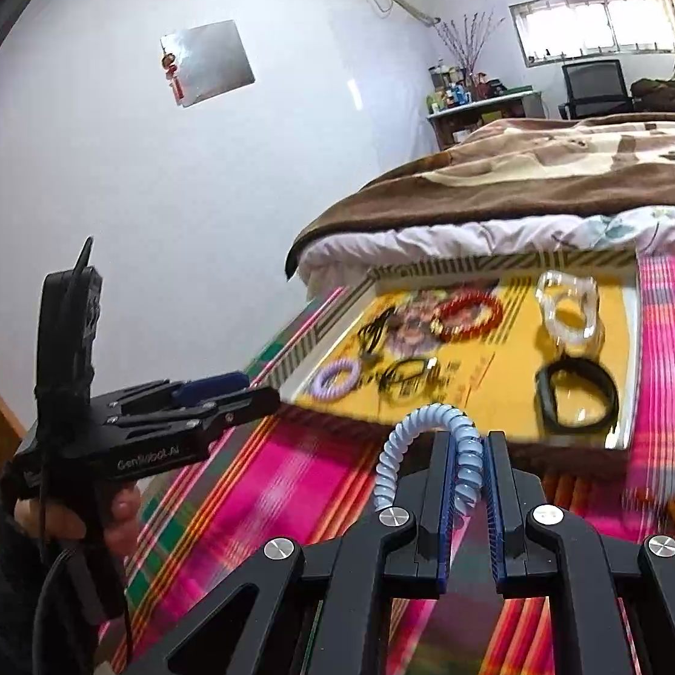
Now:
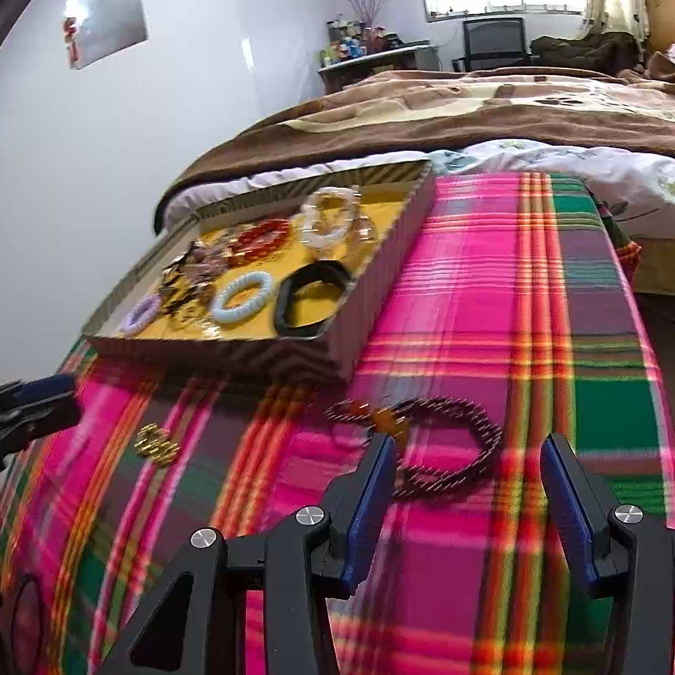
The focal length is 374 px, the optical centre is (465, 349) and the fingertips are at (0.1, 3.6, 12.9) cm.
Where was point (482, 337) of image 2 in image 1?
out of view
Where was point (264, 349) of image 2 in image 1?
[562, 449]
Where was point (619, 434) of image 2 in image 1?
out of view
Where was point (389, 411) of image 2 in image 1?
out of view
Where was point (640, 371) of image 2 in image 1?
out of view
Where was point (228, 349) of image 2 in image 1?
[514, 445]
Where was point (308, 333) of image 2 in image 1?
[592, 433]
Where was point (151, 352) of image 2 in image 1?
[365, 428]
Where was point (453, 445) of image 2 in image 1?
out of view
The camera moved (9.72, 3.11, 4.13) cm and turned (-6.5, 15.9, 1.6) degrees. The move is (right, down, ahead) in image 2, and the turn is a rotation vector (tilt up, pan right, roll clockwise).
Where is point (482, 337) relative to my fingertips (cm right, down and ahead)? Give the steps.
Match in image 1: out of view, so can't triangulate
Estimated depth ≈ 19.5 cm
Right of the camera = (x - centre x) · depth / focal length = (482 - 465) · 19.5 / 374 = 0.9 cm
Down from the camera = (y - centre y) · depth / focal length = (337 - 349) · 19.5 / 374 = -0.6 cm
From the fingertips = (right, down, depth) - fingertips = (0.9, -0.6, 19.5) - (0.1, 3.6, 12.9) = (0.8, -4.2, 6.6) cm
Would closing now pinch that exact spot? no
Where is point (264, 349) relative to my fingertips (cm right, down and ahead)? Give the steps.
Match in image 1: (562, 449)
Lens distortion: too large to triangulate
Estimated depth ≈ 16.5 cm
Right of the camera ≈ -9.9 cm
Down from the camera ≈ 0.0 cm
From the fingertips = (right, down, depth) - fingertips = (-9.9, 0.0, 16.5) - (0.1, 3.6, 12.9) = (-10.0, -3.6, 3.6) cm
Would closing now pinch that exact spot? no
